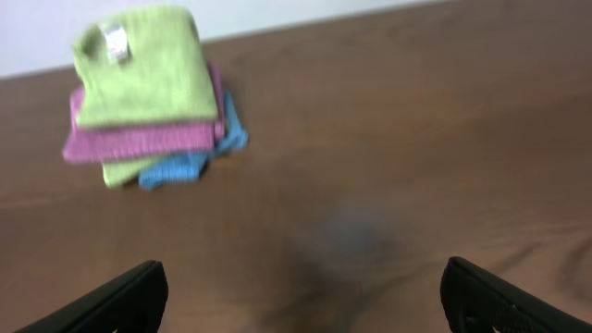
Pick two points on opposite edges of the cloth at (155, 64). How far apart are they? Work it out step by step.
Physical span: about 13.9 cm
Opposite edges: (76, 69), (204, 61)
Span in pixels = sqrt((204 - 76)^2 + (69 - 61)^2) = 128 px
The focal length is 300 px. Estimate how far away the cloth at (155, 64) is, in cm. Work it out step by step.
Depth = focal length * physical span / span in pixels = 300 * 13.9 / 128 = 32.6 cm
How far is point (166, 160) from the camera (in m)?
0.36
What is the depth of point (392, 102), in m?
0.43
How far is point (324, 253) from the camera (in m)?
0.30
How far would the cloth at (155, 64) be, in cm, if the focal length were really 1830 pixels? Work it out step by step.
Depth = focal length * physical span / span in pixels = 1830 * 13.9 / 128 = 198.7 cm
